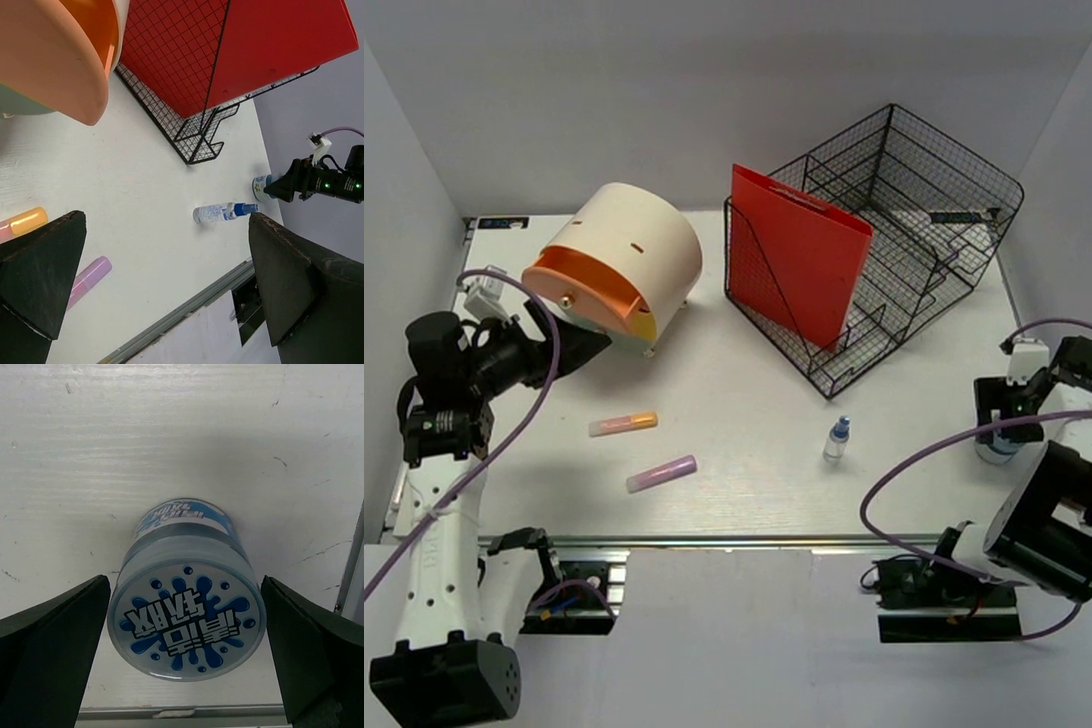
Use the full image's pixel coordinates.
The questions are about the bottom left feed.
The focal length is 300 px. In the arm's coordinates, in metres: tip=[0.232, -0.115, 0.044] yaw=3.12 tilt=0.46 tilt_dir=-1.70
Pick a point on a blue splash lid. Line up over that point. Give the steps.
Blue splash lid: pixel (186, 626)
Spot straight below the gripper: (184, 583)
Gap right in the image ≈ 0.000 m
Gap up in the image ≈ -0.001 m
Image right, in the arm's axes = (cos(yaw), sin(yaw)) = (cos(3.12), sin(3.12)) = (-1.000, 0.022)
Image up, in the arm's axes = (-sin(yaw), cos(yaw)) = (-0.022, -1.000)
Move = gap right × image right + gap up × image up = 0.000 × (-1.000, 0.022) + (-0.001) × (-0.022, -1.000) = (0.000, 0.001) m
Target = tip + move = (0.232, -0.115) + (0.000, 0.001) = (0.232, -0.114) m
Distance to move = √(0.000² + 0.001²) = 0.001 m
Lined up before the move (within 0.02 m)? 0.001 < 0.02, so yes
